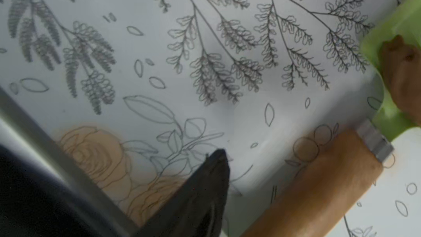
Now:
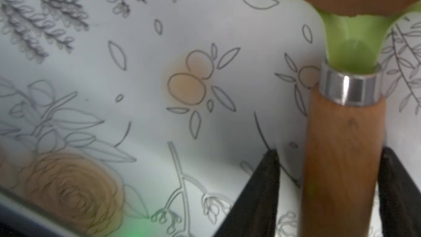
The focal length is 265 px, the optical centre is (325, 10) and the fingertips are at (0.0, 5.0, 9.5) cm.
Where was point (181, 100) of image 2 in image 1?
[298, 156]
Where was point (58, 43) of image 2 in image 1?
[229, 94]
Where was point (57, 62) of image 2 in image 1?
[220, 108]
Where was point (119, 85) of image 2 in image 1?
[258, 136]
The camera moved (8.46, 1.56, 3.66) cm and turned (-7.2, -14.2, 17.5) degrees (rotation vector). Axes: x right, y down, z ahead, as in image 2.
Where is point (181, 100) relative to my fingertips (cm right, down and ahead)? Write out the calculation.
Match in image 1: (298, 156)
Lens distortion: small
Without the rotation = (298, 156) rotated by (7.2, 14.2, -17.5) degrees = (402, 110)
Disparity in x = 402 − 181 = 221 px
Pixels from centre = 402 − 325 = 77 px
Depth = (focal length × move right − pixels from centre × move ahead) / disparity = (265 × 8.46 − 77 × 3.66) / 221 = (2241.9 − 281.82) / 221 = 1960.08 / 221 = 8.9 cm
Right of the camera ≈ -4.9 cm
Down from the camera ≈ 2.8 cm
Offset = (right, down, depth) − fingertips = (-4.9, 2.8, 8.9) − (0.0, 5.0, 9.5) = (-4.9, -2.2, -0.6) cm
Between the fingers? no
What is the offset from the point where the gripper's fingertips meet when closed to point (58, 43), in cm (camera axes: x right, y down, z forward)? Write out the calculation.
Match in image 1: (229, 94)
Lens distortion: small
Without the rotation = (229, 94) rotated by (7.2, 14.2, -17.5) degrees = (322, 69)
Disparity in x = 322 − 58 = 264 px
Pixels from centre = 322 − 325 = -3 px
Depth = (focal length × move right − pixels from centre × move ahead) / disparity = (265 × 8.46 − (-3) × 3.66) / 264 = (2241.9 − (-10.98)) / 264 = 2252.88 / 264 = 8.5 cm
Right of the camera = (x − centre x) × depth / focal length = (58 − 325) × 8.5 / 265 = -8.6 cm
Down from the camera = (y − centre y) × depth / focal length = (43 − 10) × 8.5 / 265 = 1.1 cm
Offset = (right, down, depth) − fingertips = (-8.6, 1.1, 8.5) − (0.0, 5.0, 9.5) = (-8.6, -3.9, -1.0) cm
Between the fingers? no
